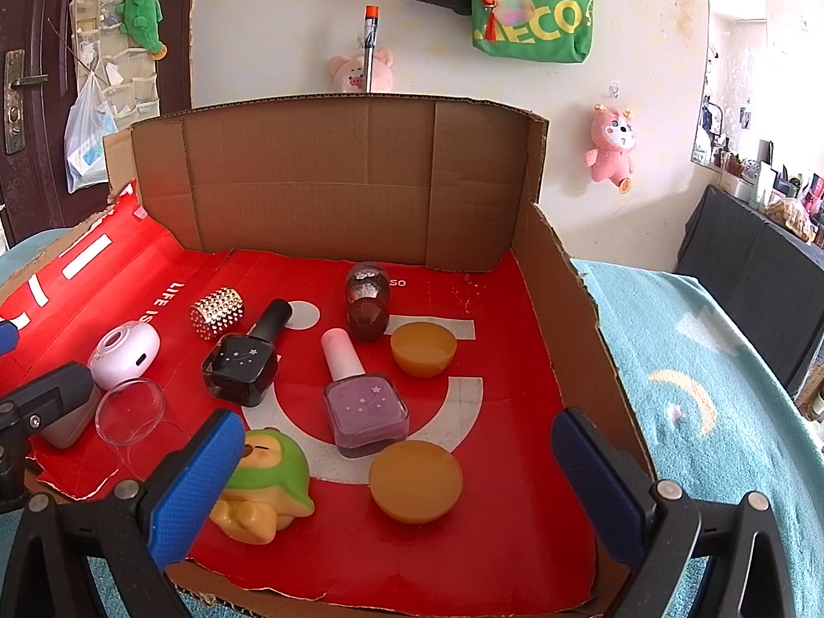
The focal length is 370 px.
(1) Towing the green-and-yellow animal figurine and the black nail polish bottle located at (246, 357) away from the lens together, is the green-and-yellow animal figurine the trailing one?
Solution: yes
(2) Which way should I push the green-and-yellow animal figurine to get it closer to the orange round lid: right or left, from the camera's view?
Solution: right
(3) To help someone find the orange round lid, should I tell them to look right of the black nail polish bottle located at (246, 357) in the image?
Solution: yes
(4) Which way should the gripper drift, left or right, to steer clear of the black nail polish bottle located at (246, 357)?
Solution: right
(5) Moving the green-and-yellow animal figurine the greatest distance sideways to touch a side border, which border, left or right, would it touch?
Solution: right
(6) If the lilac nail polish bottle located at (362, 399) were picked up and set down right beside the green-and-yellow animal figurine, would it have moved mostly toward the camera or away from the camera?
Solution: toward the camera
